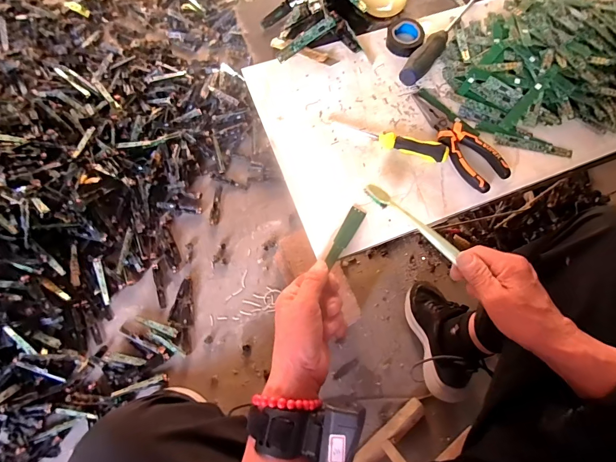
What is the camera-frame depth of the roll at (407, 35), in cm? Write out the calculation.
Edge pixels: (406, 18), (406, 57)
True span across the line of sight ≈ 5.7 cm
Apparent span = 57 - 18 = 39 px
Focal length ≈ 350 px
Depth = focal length · true span / apparent span = 350 · 5.7 / 39 = 51.2 cm
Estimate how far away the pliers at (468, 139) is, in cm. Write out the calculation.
Edge pixels: (415, 91), (504, 179)
True span across the line of sight ≈ 16.1 cm
Apparent span = √((504 - 415)² + (179 - 91)²) = 125 px
Depth = focal length · true span / apparent span = 350 · 16.1 / 125 = 45.1 cm
